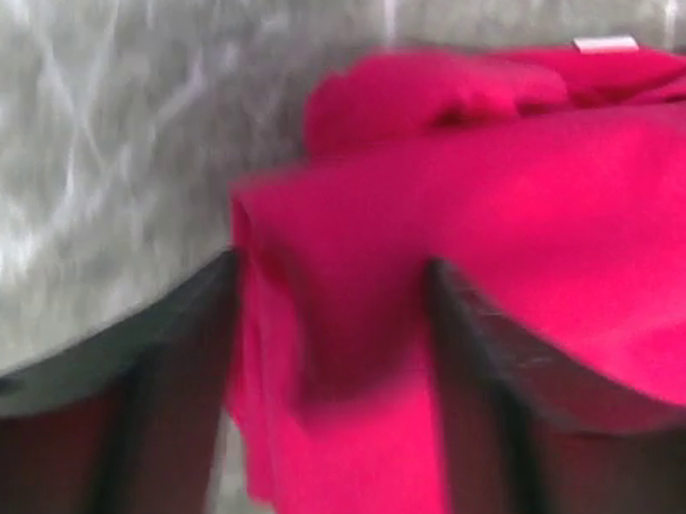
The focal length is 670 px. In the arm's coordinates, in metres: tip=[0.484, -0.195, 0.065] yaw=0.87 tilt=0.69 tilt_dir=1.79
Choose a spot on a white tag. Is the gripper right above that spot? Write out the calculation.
White tag: pixel (618, 41)
Spot straight below the gripper: (333, 268)
Gap right in the picture ≈ 0.123 m
Gap up in the picture ≈ 0.039 m
Picture right, in the arm's axes = (cos(yaw), sin(yaw)) = (cos(0.87), sin(0.87)) = (0.645, 0.764)
Picture up, in the arm's axes = (-sin(yaw), cos(yaw)) = (-0.764, 0.645)
Move = gap right × picture right + gap up × picture up = 0.123 × (0.645, 0.764) + 0.039 × (-0.764, 0.645) = (0.050, 0.119) m
Target = tip + move = (0.484, -0.195) + (0.050, 0.119) = (0.534, -0.076) m
Distance to move = √(0.050² + 0.119²) = 0.129 m
Lined up (within 0.02 m)? 0.129 ≥ 0.02, so no
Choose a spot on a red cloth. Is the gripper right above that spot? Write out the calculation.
Red cloth: pixel (637, 201)
Spot straight below the gripper: (333, 268)
Gap right in the picture ≈ 0.076 m
Gap up in the picture ≈ 0.009 m
Picture right, in the arm's axes = (cos(yaw), sin(yaw)) = (cos(0.87), sin(0.87)) = (0.645, 0.764)
Picture up, in the arm's axes = (-sin(yaw), cos(yaw)) = (-0.764, 0.645)
Move = gap right × picture right + gap up × picture up = 0.076 × (0.645, 0.764) + 0.009 × (-0.764, 0.645) = (0.042, 0.064) m
Target = tip + move = (0.484, -0.195) + (0.042, 0.064) = (0.526, -0.131) m
Distance to move = √(0.042² + 0.064²) = 0.077 m
Lined up (within 0.02 m)? 0.077 ≥ 0.02, so no
